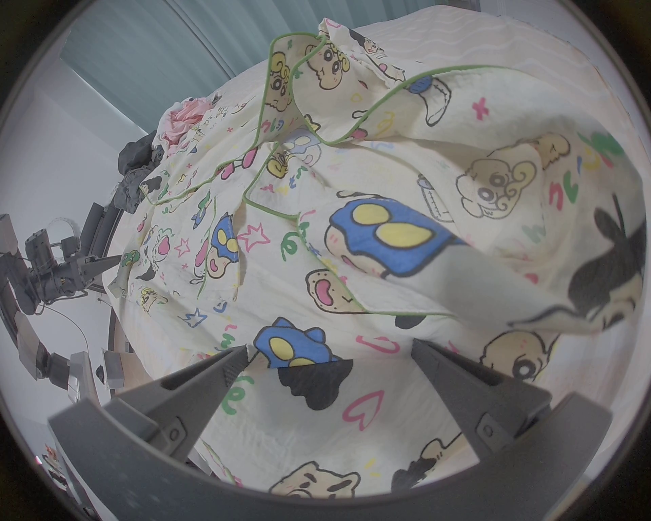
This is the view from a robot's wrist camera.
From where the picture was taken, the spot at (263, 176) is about 11.9 centimetres away.
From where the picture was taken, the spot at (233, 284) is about 10.8 centimetres away.
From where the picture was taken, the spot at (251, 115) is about 18.8 centimetres away.
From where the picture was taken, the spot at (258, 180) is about 11.9 centimetres away.
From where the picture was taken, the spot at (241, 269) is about 10.9 centimetres away.
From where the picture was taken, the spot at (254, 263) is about 10.8 centimetres away.
